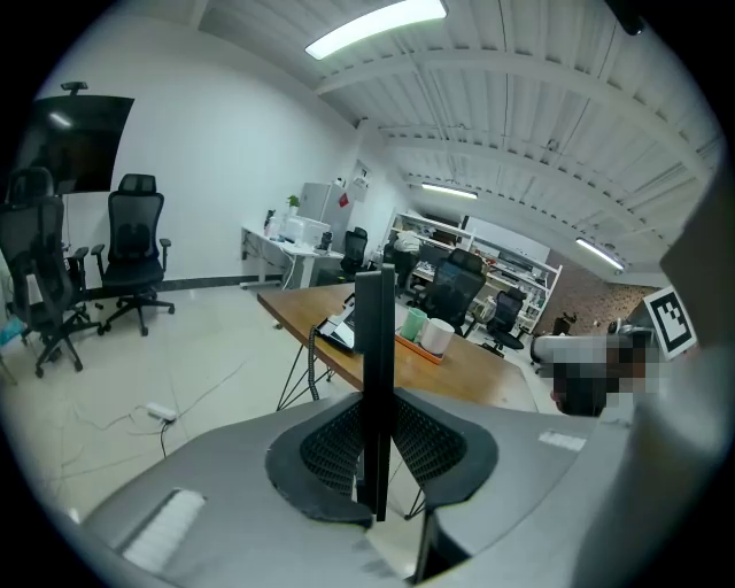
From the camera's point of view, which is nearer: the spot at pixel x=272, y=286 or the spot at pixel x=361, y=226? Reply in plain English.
The closer one is the spot at pixel x=272, y=286.
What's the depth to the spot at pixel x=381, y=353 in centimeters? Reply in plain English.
About 10 cm.
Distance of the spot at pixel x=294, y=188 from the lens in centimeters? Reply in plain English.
About 191 cm from the camera.
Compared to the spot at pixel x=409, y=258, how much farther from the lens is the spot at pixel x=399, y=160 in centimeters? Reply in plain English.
Something like 92 cm.
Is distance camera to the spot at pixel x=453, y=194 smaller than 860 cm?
yep
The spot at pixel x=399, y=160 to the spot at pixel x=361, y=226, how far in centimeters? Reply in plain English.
Around 176 cm, point to point.
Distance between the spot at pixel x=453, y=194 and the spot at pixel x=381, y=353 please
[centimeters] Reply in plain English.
Around 463 cm.
